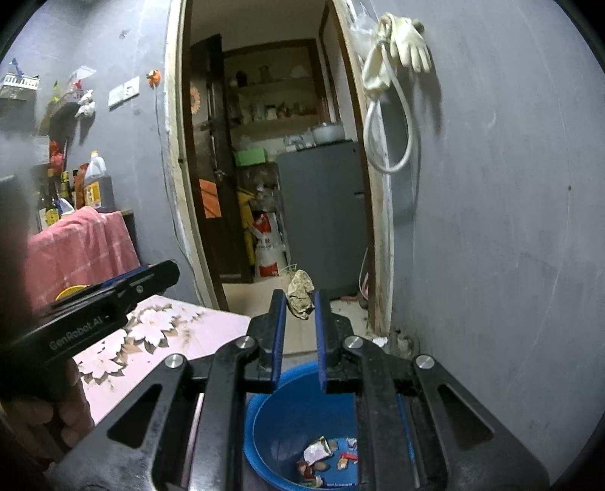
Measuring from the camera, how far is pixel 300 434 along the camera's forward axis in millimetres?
373

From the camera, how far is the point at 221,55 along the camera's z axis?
1.282 m

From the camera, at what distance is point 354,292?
51.12 inches

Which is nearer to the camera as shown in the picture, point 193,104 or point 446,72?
point 446,72

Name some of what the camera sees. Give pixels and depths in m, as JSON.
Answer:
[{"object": "crumpled scrap", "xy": [300, 295], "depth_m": 0.126}]

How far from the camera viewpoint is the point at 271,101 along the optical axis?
1.803m

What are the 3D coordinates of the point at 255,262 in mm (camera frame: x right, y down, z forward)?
(-329, 174, 1774)

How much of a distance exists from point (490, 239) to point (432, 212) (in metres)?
0.266

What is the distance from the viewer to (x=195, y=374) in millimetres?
64

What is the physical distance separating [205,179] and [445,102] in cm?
149.9

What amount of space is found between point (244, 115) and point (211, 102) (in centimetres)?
46.6

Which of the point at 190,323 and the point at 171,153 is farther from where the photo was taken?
the point at 171,153

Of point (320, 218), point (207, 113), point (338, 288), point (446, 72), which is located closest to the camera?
point (446, 72)

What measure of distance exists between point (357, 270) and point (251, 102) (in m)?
1.677

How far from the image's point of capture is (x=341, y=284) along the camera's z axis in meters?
1.280

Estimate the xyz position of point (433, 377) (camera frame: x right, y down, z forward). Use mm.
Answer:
(42, 43, 54)

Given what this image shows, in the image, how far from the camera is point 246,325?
42.7cm

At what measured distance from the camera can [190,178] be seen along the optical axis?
788mm
